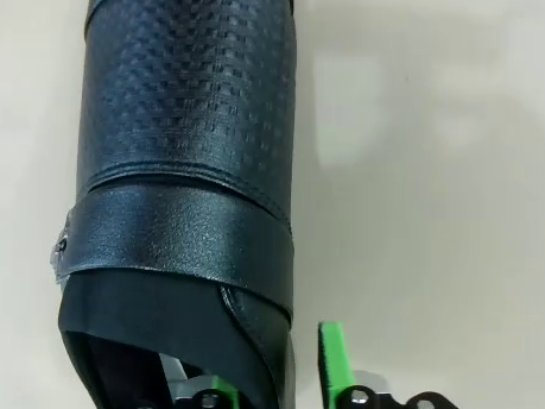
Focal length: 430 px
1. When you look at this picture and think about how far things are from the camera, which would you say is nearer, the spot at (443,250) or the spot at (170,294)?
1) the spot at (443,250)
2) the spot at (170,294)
2
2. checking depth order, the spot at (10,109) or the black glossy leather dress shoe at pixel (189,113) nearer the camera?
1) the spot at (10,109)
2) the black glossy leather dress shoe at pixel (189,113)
2
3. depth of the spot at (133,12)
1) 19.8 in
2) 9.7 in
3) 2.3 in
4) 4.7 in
4
